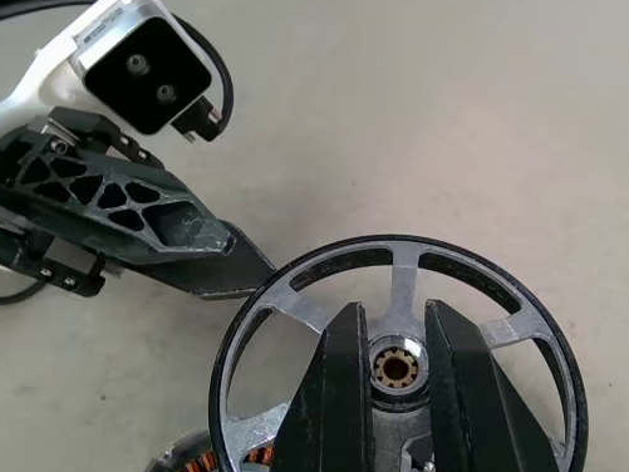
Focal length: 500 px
range to pixel <404, 378> ... 0.09 metres
closer to camera (pixel <18, 471> vs pixel <129, 34>) ... pixel <129, 34>
sensor-to-pixel <291, 172> distance ... 0.35 metres
